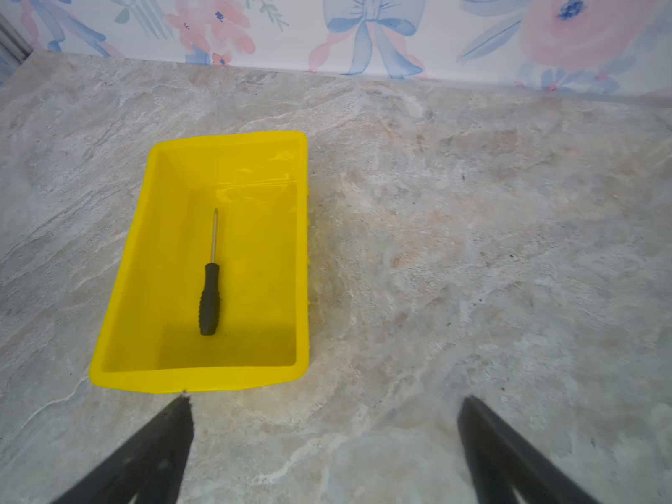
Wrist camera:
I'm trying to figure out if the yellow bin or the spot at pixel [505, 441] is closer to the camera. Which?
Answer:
The spot at pixel [505, 441].
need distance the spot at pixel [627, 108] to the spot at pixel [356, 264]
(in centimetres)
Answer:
44.5 cm.
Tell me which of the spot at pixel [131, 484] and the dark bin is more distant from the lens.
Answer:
This photo doesn't show any dark bin.
